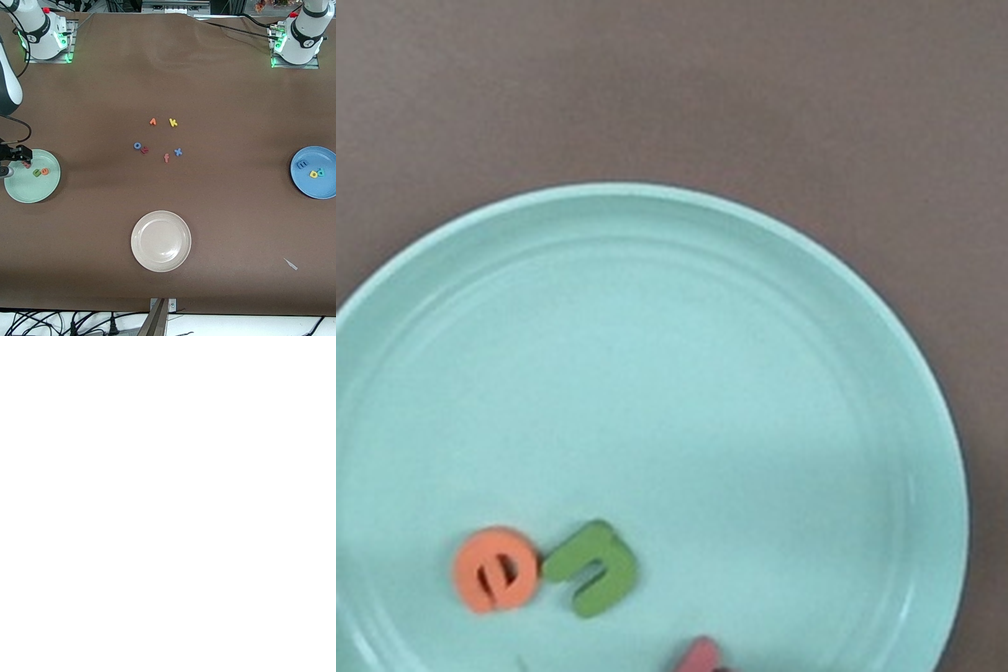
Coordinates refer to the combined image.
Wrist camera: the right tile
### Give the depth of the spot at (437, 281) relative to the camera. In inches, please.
10.8 in

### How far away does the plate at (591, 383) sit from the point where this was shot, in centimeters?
29.0 cm

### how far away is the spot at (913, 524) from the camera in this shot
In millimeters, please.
287 mm

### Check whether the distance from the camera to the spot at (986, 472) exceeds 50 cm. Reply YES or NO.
NO

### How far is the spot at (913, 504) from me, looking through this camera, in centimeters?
28.7 cm

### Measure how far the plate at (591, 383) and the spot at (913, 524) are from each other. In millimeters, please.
103 mm

